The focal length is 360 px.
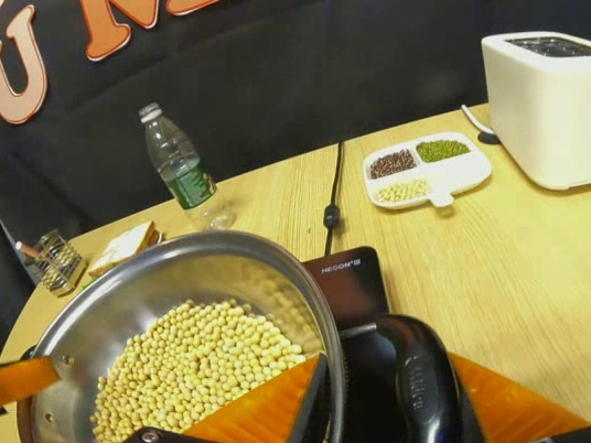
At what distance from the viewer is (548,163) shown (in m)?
0.270

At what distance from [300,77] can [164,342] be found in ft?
1.723

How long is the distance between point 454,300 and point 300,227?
23.5cm

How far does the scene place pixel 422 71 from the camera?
0.552m

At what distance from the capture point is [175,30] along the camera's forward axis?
1.759 ft

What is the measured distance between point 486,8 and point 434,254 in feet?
1.724

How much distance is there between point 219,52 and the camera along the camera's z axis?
1.845 feet

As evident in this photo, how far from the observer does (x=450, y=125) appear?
1.639 ft

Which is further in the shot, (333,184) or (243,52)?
(243,52)

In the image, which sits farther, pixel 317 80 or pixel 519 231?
pixel 317 80

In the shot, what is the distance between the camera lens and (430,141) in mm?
452

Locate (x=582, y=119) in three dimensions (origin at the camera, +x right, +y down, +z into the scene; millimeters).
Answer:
(238, -100, 215)

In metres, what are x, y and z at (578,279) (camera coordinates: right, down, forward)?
(0.213, 0.055, 0.206)

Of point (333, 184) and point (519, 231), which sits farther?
point (333, 184)

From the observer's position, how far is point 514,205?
30.3cm

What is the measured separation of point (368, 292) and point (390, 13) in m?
0.529

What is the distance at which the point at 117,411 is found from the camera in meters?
0.212

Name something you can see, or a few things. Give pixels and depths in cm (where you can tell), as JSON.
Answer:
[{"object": "dark cooktop", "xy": [352, 277]}, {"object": "divided dish", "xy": [428, 170], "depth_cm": 39.8}, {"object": "white toaster", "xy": [557, 108], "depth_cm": 22.1}, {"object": "pot", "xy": [109, 323], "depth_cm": 27.1}]
